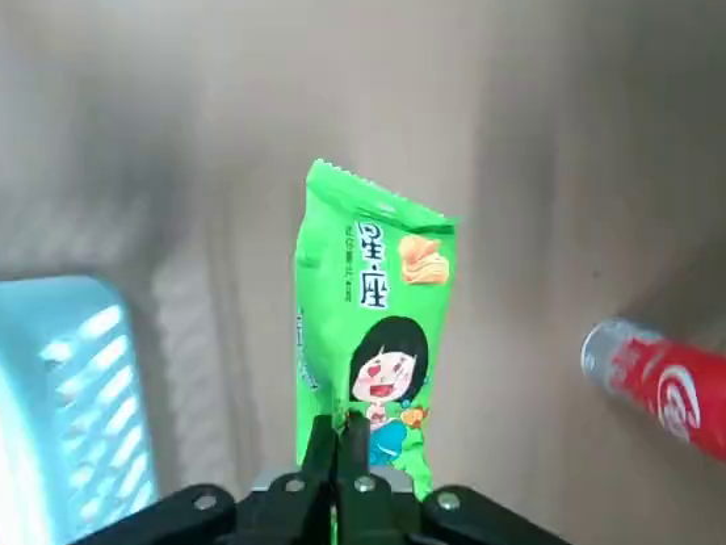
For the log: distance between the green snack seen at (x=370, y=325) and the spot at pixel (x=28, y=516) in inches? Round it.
5
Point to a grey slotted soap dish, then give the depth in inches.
not in frame
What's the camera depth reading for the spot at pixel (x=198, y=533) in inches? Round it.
4
